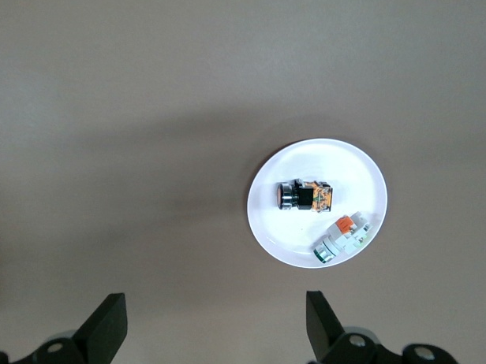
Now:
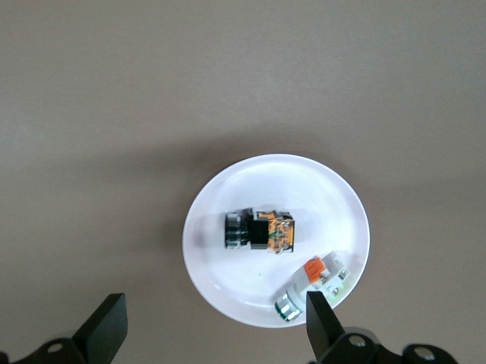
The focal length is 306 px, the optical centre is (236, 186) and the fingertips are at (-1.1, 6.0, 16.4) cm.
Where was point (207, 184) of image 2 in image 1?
[267, 162]
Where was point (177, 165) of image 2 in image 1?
[242, 147]
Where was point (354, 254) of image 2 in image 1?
[374, 213]
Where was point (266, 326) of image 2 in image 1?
[308, 267]
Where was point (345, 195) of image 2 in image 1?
[369, 168]
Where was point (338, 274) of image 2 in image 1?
[363, 227]
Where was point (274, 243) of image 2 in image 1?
[317, 205]
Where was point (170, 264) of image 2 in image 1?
[234, 222]
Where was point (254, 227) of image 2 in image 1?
[302, 193]
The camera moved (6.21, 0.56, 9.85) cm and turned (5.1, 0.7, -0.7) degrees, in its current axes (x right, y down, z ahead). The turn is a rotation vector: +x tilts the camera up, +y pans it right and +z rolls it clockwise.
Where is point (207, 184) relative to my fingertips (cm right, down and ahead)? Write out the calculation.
Match in image 1: (267, 162)
Lens distortion: small
Corrected for the turn = (267, 162) rotated by (-5.1, -0.7, 0.7) degrees = (263, 190)
Disparity in x = 263 - 207 = 56 px
Pixels from centre = 263 - 236 = 27 px
Depth = (focal length * move right - pixels from centre * move ahead) / disparity = (306 * 6.21 - 27 * 9.85) / 56 = (1900.26 - 265.95) / 56 = 1634.31 / 56 = 29.2 cm
Right of the camera = (x - centre x) * depth / focal length = (207 - 236) * 29.2 / 306 = -2.8 cm
Down from the camera = (y - centre y) * depth / focal length = (184 - 186) * 29.2 / 306 = -0.2 cm
From the fingertips = (right, down, depth) - fingertips = (-2.8, -0.2, 29.2) - (-1.1, 6.0, 16.4) = (-1.7, -6.2, 12.8) cm
Between the fingers? no
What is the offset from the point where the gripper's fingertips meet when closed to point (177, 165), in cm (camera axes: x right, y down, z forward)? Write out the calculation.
Match in image 1: (242, 147)
Lens distortion: small
Corrected for the turn = (242, 147) rotated by (-5.1, -0.7, 0.7) degrees = (239, 174)
Disparity in x = 239 - 177 = 62 px
Pixels from centre = 239 - 236 = 3 px
Depth = (focal length * move right - pixels from centre * move ahead) / disparity = (306 * 6.21 - 3 * 9.85) / 62 = (1900.26 - 29.55) / 62 = 1870.71 / 62 = 30.2 cm
Right of the camera = (x - centre x) * depth / focal length = (177 - 236) * 30.2 / 306 = -5.8 cm
Down from the camera = (y - centre y) * depth / focal length = (165 - 186) * 30.2 / 306 = -2.1 cm
From the fingertips = (right, down, depth) - fingertips = (-5.8, -2.1, 30.2) - (-1.1, 6.0, 16.4) = (-4.7, -8.1, 13.8) cm
Between the fingers? no
